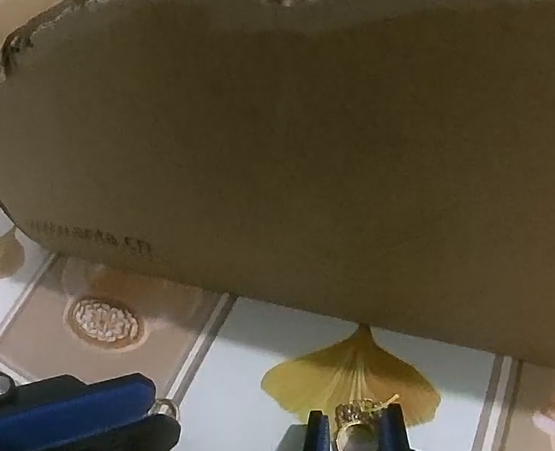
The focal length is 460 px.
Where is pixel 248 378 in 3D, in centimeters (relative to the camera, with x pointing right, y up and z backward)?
(-1.0, -4.7, -13.7)

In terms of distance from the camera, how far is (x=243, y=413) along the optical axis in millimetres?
129

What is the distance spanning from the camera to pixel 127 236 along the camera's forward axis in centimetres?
15.7

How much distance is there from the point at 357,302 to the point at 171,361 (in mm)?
65

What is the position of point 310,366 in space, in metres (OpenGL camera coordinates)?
(0.010, -0.043, -0.136)

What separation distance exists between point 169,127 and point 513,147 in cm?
7.3

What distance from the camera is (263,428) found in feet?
0.409

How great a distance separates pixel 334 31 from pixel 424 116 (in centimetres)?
2.1

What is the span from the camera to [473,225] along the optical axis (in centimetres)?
9.1

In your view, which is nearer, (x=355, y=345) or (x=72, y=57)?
(x=72, y=57)

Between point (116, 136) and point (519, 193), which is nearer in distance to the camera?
point (519, 193)

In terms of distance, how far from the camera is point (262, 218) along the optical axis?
0.389 ft

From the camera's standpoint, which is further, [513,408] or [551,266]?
[513,408]

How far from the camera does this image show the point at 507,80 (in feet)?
0.209

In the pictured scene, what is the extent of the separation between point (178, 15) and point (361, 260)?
7.4cm

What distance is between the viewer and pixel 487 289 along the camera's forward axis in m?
0.104

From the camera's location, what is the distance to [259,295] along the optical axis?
153 millimetres
